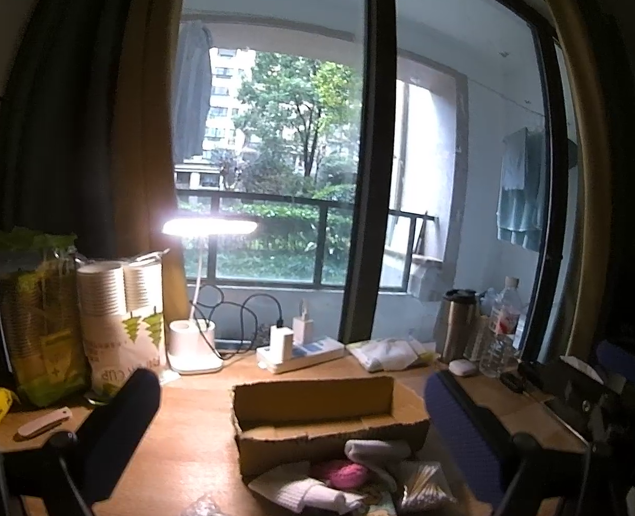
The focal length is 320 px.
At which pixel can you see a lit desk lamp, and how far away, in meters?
(193, 347), 0.559 meters

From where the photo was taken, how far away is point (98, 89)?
0.41 m

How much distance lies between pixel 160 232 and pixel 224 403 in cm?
33.5

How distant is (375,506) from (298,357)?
385 mm

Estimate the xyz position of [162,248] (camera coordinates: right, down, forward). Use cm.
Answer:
(-29.6, -2.2, 55.9)

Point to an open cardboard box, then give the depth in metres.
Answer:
(328, 415), 0.454 metres

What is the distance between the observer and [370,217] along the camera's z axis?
784 mm

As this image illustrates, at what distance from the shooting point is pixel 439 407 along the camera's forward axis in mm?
96

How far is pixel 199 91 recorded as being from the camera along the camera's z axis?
66.8 centimetres

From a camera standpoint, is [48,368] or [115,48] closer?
[48,368]

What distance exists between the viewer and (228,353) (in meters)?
0.64

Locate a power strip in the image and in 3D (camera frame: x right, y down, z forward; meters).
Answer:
[302, 353], at (-0.029, 0.197, 0.638)

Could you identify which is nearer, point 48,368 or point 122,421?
point 122,421

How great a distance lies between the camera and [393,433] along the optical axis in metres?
0.35

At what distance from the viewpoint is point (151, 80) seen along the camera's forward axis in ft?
1.49

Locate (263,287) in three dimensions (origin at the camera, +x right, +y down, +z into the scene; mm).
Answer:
(-139, 77, 817)

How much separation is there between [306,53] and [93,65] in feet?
1.76

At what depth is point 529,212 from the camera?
5.214 ft

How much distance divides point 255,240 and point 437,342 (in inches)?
20.38

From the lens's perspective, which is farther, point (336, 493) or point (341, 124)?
point (341, 124)

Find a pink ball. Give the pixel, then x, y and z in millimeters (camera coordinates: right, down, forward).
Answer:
[344, 473], at (33, 226, 282)
